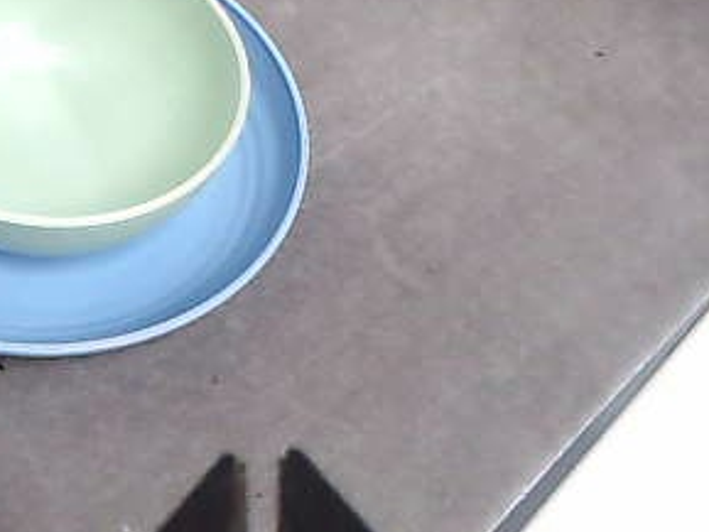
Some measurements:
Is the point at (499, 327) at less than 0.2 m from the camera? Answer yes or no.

No.

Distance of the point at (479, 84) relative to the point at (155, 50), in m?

That's roughly 0.153 m.

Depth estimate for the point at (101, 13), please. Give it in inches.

17.0 in.

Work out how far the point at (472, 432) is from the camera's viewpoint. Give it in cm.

Around 40.7 cm.

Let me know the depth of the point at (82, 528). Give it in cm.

It's 35.0 cm away.

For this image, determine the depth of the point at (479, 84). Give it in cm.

Estimated at 50.4 cm.

